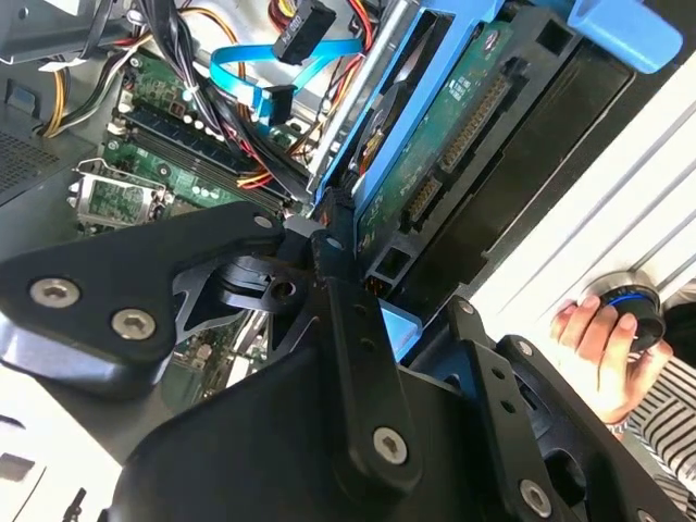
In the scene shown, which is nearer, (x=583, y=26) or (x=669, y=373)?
(x=583, y=26)

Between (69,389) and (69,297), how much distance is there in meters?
0.014

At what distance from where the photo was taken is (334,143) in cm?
21.2

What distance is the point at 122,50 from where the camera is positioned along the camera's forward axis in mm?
304

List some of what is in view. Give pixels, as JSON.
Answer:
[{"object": "loose blue flat wire", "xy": [239, 53]}]

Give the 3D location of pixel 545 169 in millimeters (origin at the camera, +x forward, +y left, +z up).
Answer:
(106, -49, 22)

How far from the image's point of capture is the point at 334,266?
0.115 meters

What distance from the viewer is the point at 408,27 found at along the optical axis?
0.597 ft

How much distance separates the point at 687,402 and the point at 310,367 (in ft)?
2.628

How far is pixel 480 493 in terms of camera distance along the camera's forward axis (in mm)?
69

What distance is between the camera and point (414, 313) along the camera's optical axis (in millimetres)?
128

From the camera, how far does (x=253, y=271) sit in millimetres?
103

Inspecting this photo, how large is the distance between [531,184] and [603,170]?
320mm

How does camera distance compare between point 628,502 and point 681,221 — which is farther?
point 681,221

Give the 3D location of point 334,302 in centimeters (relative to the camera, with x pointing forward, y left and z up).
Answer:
(8.9, 0.2, -0.9)

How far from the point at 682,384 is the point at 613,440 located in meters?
0.739

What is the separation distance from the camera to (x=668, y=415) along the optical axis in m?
0.617

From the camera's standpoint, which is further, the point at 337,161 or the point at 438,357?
the point at 337,161
